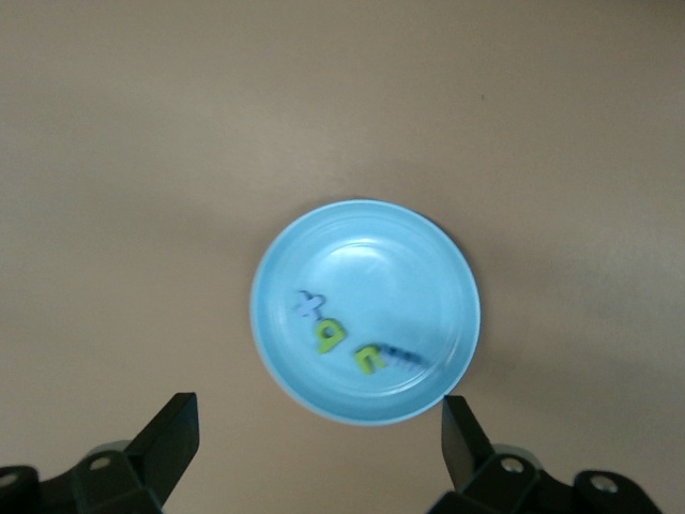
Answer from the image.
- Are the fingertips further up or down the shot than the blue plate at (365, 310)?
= down
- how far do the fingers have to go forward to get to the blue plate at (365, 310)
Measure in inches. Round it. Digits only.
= 9
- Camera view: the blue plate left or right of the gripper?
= right
